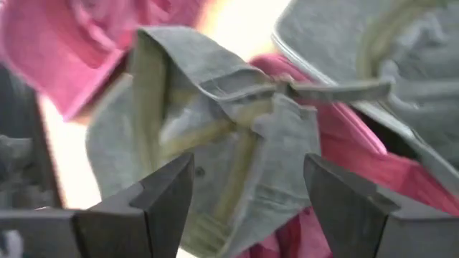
Q1. Gust hitting the brim at pixel (39, 57) on its centre-facing side: would it move right or left in the photo?
A1. Left

Q2. With columns numbered from the right edge, is the column shift that would bring the brim at pixel (39, 57) to the centre negative or positive?
A2. Negative

